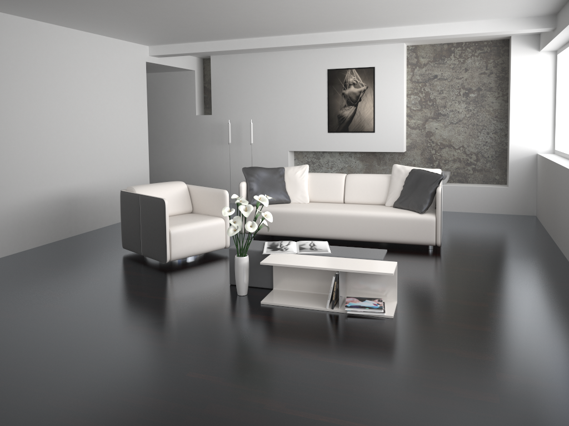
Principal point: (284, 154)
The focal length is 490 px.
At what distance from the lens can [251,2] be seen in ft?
15.4

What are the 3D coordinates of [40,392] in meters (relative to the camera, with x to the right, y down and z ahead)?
(-1.24, 1.21, 2.47)

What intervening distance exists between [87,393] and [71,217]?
3.80 m

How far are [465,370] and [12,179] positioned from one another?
464 cm

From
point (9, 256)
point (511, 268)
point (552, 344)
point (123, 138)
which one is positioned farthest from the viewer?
point (123, 138)

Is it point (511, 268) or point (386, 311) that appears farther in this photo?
point (511, 268)

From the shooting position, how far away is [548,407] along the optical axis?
2.29 metres

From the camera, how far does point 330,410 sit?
2.30 metres

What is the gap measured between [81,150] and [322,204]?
9.93 ft

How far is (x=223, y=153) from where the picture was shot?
845cm

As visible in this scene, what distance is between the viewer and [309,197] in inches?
235

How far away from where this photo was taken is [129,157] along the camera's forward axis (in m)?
6.90

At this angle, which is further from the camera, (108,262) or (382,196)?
(382,196)

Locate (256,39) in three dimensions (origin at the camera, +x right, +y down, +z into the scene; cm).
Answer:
(-38, -157, 667)

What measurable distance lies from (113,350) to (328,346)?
129 centimetres

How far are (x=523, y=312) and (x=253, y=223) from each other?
1997 mm

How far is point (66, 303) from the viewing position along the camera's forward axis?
3.70 meters

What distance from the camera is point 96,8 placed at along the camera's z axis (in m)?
4.84

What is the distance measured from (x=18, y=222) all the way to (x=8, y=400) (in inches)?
125

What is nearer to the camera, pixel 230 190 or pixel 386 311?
pixel 386 311

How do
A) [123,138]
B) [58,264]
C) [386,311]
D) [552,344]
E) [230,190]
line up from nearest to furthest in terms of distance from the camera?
[552,344] < [386,311] < [58,264] < [123,138] < [230,190]

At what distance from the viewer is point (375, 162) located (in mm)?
7821

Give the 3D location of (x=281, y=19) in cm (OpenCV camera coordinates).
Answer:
(-3, -151, 547)
